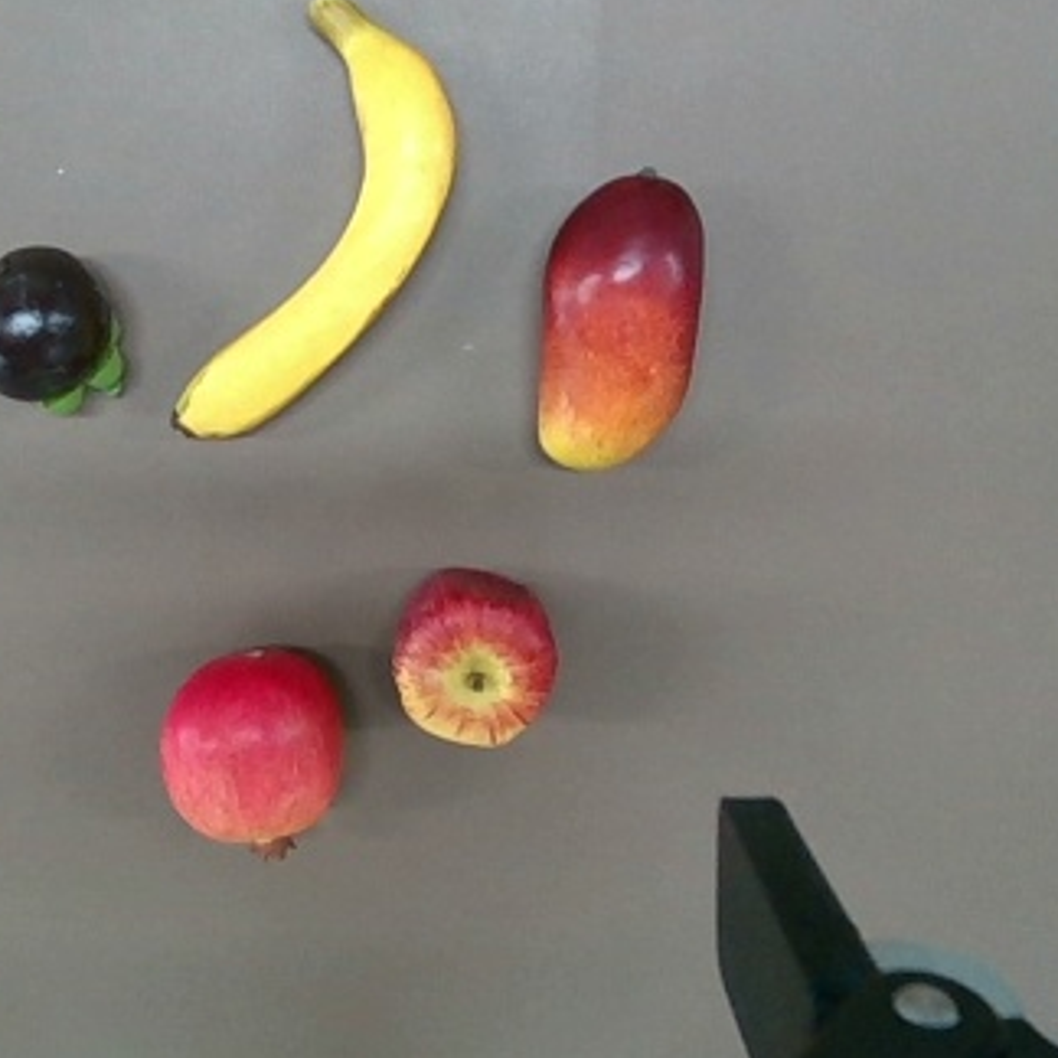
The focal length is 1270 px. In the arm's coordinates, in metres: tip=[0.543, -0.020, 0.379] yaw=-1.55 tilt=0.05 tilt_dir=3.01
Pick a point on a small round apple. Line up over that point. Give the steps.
Small round apple: at (475, 657)
Going straight down, the gripper lands at: (415, 373)
Gap right in the image ≈ 0.023 m
Gap up in the image ≈ -0.105 m
Image right, in the arm's axes = (cos(yaw), sin(yaw)) = (cos(-1.55), sin(-1.55)) = (0.021, -1.000)
Image up, in the arm's axes = (-sin(yaw), cos(yaw)) = (1.000, 0.021)
Move = gap right × image right + gap up × image up = 0.023 × (0.021, -1.000) + (-0.105) × (1.000, 0.021) = (-0.105, -0.025) m
Goal = tip + move = (0.543, -0.020) + (-0.105, -0.025) = (0.438, -0.045) m
Length of the move = √((-0.105)² + (-0.025)²) = 0.108 m
Already lined up (within 0.02 m)? 0.108 ≥ 0.02, so no
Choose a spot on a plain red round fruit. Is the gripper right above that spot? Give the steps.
Plain red round fruit: at (249, 733)
Going straight down, the gripper lands at: (415, 373)
Gap right in the image ≈ -0.067 m
Gap up in the image ≈ -0.133 m
Image right, in the arm's axes = (cos(yaw), sin(yaw)) = (cos(-1.55), sin(-1.55)) = (0.021, -1.000)
Image up, in the arm's axes = (-sin(yaw), cos(yaw)) = (1.000, 0.021)
Move = gap right × image right + gap up × image up = -0.067 × (0.021, -1.000) + (-0.133) × (1.000, 0.021) = (-0.134, 0.064) m
Goal = tip + move = (0.543, -0.020) + (-0.134, 0.064) = (0.409, 0.044) m
Length of the move = √((-0.134)² + 0.064²) = 0.148 m
Lined up (within 0.02 m)? 0.148 ≥ 0.02, so no
